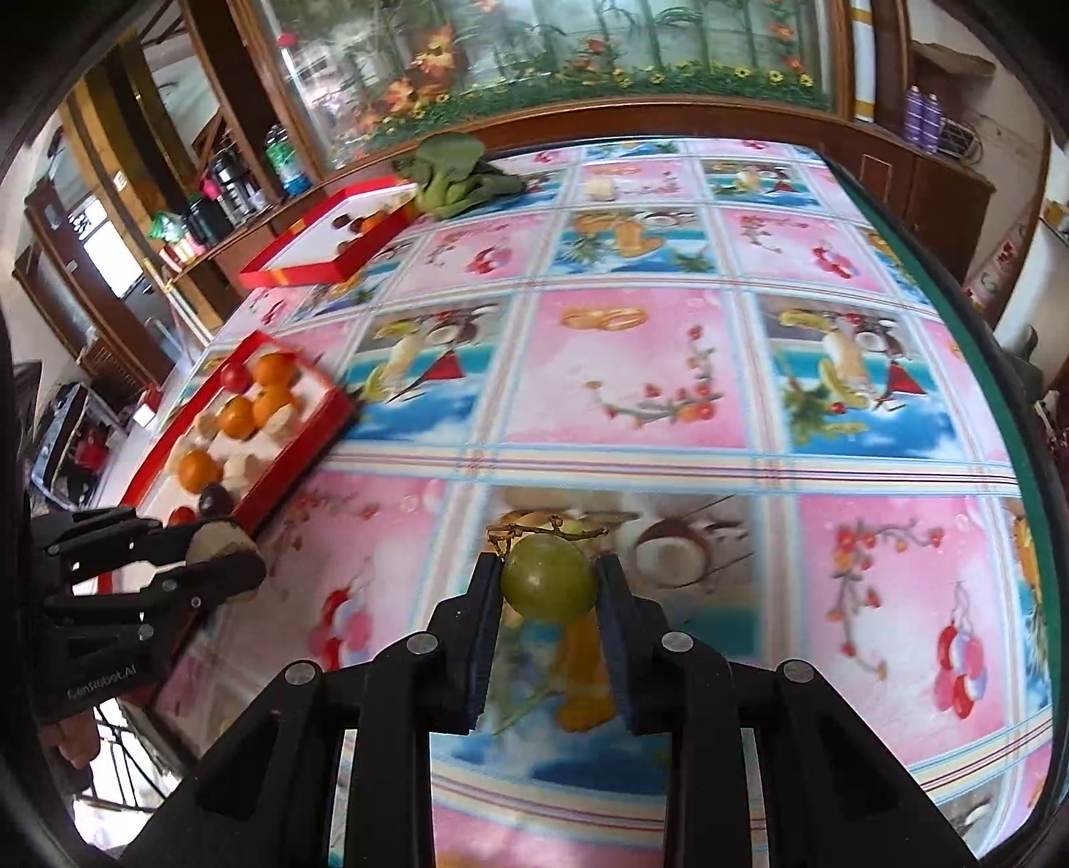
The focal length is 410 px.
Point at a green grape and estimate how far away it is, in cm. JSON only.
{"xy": [547, 579], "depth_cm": 10.5}
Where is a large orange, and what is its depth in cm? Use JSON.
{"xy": [198, 468], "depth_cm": 22.4}
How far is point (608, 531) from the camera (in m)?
0.171
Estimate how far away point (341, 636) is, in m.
0.165
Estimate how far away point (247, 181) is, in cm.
106.3
